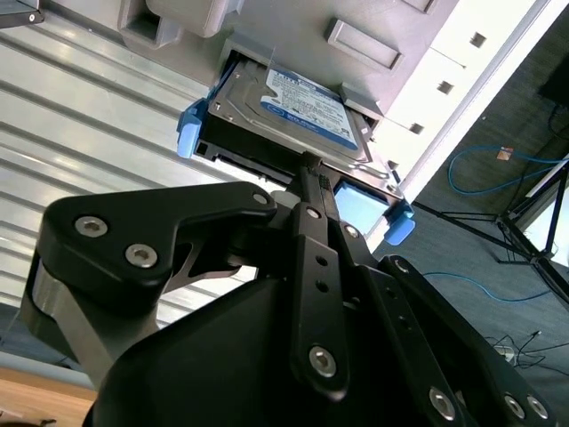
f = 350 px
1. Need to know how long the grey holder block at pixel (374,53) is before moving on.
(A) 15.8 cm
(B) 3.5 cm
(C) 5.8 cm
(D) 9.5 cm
(C) 5.8 cm
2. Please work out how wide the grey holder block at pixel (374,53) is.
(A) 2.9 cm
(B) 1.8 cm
(B) 1.8 cm
